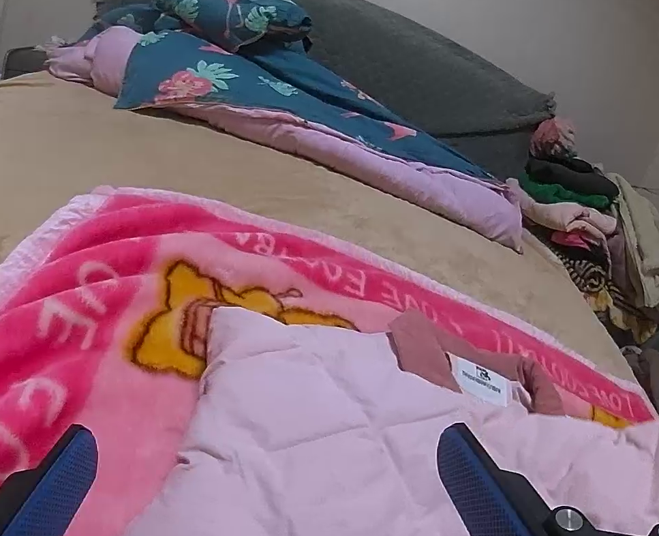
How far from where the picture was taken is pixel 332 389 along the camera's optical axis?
0.781ft

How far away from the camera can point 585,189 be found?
153.0 cm

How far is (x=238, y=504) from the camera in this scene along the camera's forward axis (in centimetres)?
16.3

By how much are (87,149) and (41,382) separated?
56.4 centimetres

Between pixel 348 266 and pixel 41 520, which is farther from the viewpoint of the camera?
pixel 348 266

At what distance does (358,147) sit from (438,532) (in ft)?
3.24

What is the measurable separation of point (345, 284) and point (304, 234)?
0.11 meters

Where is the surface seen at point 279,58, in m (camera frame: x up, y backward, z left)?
(0.655, -1.185, 0.134)

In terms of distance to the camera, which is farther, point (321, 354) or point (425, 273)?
point (425, 273)

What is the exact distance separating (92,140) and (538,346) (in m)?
0.86

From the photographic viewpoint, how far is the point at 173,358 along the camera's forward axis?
29.4cm

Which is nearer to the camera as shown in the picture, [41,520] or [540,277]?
[41,520]

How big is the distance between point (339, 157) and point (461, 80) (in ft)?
3.50

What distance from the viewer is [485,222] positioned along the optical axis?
1.15 metres

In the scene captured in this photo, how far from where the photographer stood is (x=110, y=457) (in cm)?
20.4

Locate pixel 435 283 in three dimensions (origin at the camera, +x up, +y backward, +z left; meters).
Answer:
(-0.021, -0.630, -0.163)

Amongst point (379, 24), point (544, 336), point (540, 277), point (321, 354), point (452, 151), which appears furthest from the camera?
point (379, 24)

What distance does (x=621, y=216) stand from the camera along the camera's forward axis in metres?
1.49

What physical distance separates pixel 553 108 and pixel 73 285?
2185 millimetres

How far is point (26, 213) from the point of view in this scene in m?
0.40

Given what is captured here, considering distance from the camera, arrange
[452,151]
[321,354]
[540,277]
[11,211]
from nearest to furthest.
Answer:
1. [321,354]
2. [11,211]
3. [540,277]
4. [452,151]

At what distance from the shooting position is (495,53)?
70.37 inches

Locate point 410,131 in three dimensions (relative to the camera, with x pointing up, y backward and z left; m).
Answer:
(0.411, -1.212, -0.252)
